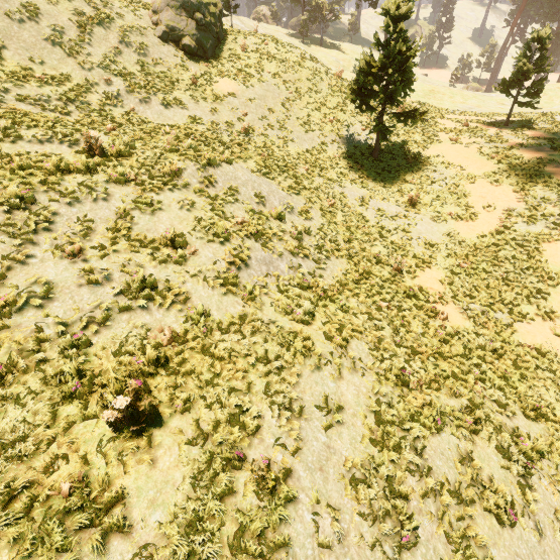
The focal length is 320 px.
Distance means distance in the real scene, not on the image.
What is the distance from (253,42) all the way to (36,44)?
14021mm

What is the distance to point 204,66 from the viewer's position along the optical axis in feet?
65.7

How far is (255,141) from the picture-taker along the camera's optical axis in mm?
17847

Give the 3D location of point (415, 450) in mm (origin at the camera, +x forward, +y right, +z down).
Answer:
(6756, 2798, 3495)

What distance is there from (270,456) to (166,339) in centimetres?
297

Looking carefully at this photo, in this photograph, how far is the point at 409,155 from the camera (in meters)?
20.5

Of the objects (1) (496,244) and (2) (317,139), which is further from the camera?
(2) (317,139)

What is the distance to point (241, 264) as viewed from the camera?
942 centimetres

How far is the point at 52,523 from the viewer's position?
412cm

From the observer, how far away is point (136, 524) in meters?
4.33

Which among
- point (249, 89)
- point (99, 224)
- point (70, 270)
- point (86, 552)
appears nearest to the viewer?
point (86, 552)

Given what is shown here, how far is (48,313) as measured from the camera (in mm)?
6298

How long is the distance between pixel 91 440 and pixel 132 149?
9.79 m

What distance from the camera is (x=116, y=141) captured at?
37.4 feet

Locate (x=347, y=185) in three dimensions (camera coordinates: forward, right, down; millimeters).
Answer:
(18863, 4044, -5688)

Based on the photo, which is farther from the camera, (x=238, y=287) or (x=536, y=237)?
(x=536, y=237)

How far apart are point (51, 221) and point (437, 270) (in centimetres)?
1427

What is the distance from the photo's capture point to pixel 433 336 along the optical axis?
1095 cm

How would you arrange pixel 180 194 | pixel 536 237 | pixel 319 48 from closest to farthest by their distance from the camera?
pixel 180 194 → pixel 536 237 → pixel 319 48

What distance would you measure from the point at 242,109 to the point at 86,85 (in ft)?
26.6

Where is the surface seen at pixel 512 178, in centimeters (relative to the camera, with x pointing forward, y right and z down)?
(1753, 1305, -576)

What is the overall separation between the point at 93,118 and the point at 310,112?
14.0 meters
